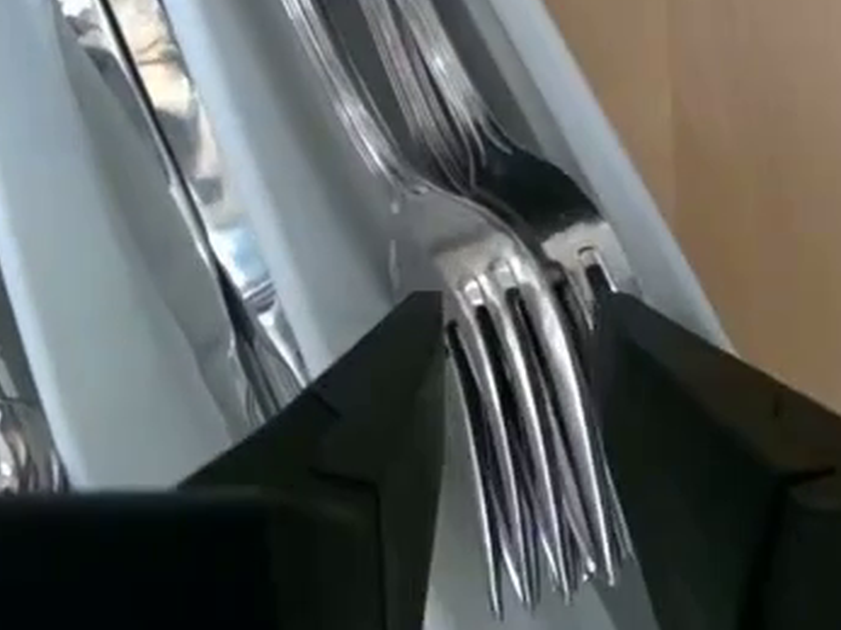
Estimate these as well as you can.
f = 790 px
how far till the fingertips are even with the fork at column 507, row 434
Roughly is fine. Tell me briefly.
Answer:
2cm forward.
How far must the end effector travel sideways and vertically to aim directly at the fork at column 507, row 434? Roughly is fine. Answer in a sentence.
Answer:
0cm left and 3cm down should do it.
